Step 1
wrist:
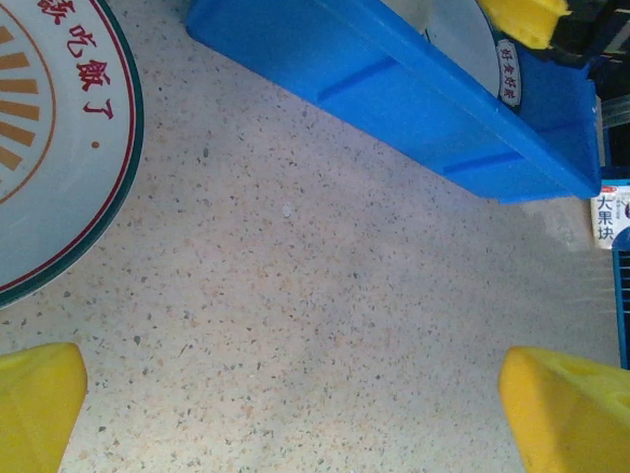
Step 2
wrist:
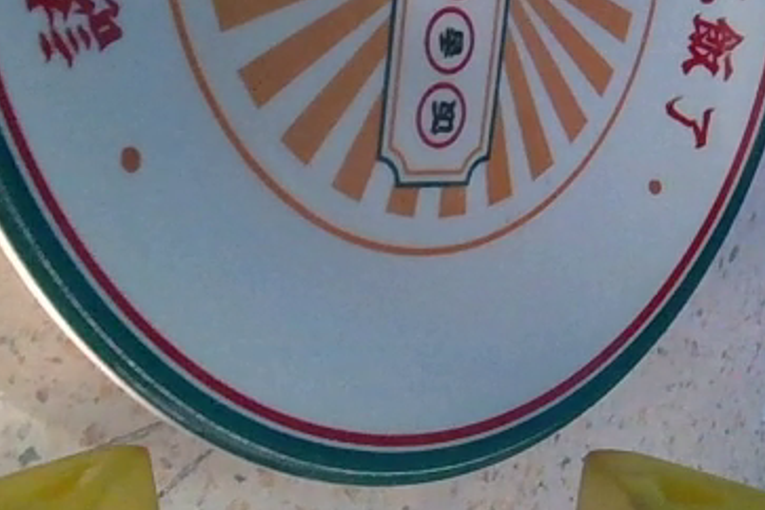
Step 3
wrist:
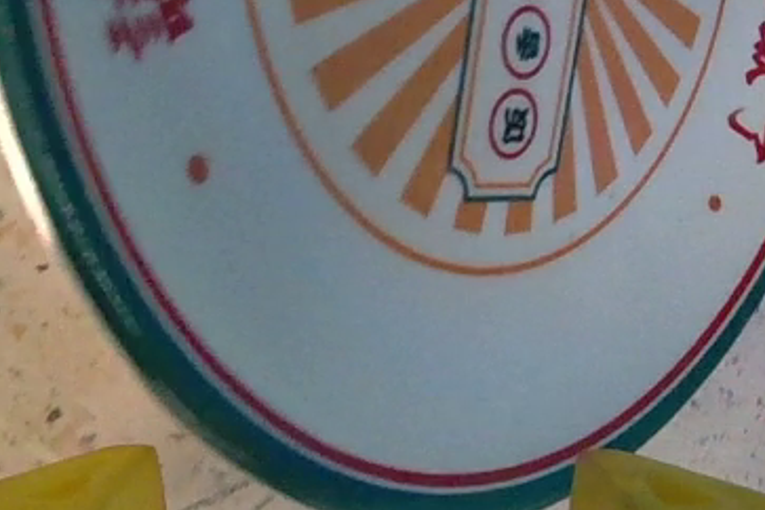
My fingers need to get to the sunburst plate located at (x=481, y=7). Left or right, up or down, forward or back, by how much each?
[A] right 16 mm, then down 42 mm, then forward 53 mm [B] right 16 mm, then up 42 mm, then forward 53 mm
B
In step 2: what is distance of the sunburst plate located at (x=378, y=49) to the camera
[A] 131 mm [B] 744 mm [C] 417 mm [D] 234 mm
A
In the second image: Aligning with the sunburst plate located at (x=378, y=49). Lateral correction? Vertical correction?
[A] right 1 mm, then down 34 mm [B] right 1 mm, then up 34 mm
B
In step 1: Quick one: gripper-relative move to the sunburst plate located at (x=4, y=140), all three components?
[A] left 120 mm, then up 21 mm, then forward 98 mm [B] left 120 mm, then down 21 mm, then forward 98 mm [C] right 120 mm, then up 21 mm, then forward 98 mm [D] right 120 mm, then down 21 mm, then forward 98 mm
A
